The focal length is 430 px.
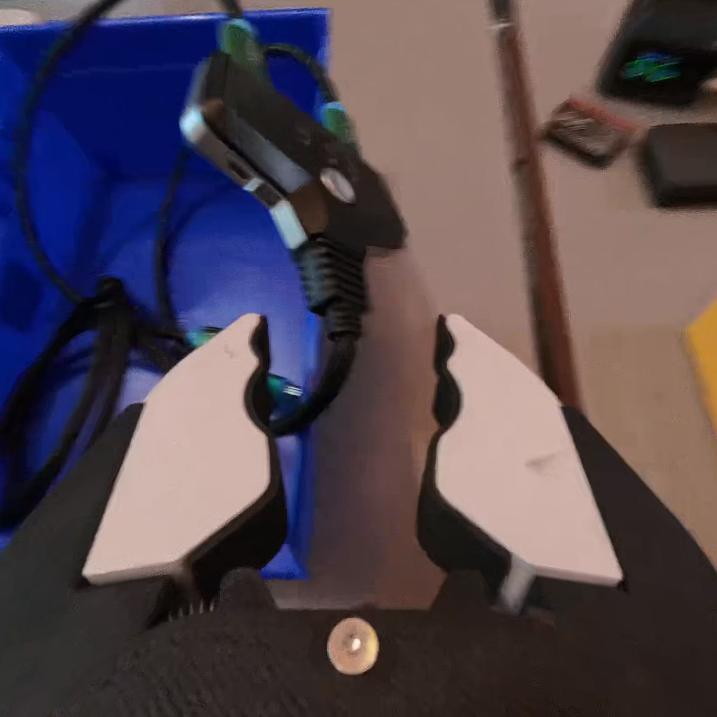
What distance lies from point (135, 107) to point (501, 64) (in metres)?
0.309

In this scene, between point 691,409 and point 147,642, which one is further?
point 691,409

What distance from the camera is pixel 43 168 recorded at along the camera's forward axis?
289 mm

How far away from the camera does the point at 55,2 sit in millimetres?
434

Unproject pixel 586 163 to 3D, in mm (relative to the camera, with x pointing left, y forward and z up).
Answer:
(-172, 322, 147)

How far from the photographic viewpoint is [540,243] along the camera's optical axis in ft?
1.006

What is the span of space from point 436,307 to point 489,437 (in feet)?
0.670

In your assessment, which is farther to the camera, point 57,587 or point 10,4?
point 10,4

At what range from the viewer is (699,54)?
0.993ft

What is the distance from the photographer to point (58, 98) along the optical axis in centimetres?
29.1

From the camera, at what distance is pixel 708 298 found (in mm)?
276

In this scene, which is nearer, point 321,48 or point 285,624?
point 285,624

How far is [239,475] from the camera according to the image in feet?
0.249

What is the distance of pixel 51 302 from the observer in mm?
287

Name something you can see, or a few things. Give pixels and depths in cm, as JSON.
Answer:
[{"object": "thick ribbed black lead", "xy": [331, 277], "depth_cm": 13.5}]

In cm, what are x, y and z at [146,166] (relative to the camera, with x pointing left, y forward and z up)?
(16.4, 32.9, 15.1)

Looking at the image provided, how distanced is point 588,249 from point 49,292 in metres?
0.366

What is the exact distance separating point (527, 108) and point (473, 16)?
0.403ft
